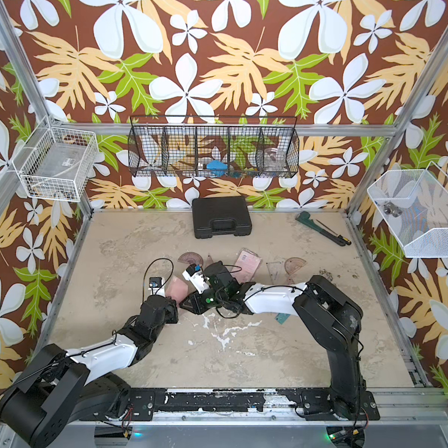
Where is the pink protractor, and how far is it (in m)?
(292, 264), 1.053 m
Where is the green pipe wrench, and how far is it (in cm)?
(303, 217), 119.5 cm
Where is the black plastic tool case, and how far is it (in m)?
(211, 215), 1.171 m
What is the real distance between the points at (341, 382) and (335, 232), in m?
0.688
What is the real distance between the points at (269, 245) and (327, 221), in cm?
32.6
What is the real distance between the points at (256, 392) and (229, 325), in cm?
20.3
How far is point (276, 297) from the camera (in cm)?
60.6
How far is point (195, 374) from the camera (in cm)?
81.3
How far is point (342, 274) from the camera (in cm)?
103.1
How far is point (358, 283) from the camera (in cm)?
101.4
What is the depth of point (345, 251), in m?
1.105
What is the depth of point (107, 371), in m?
0.558
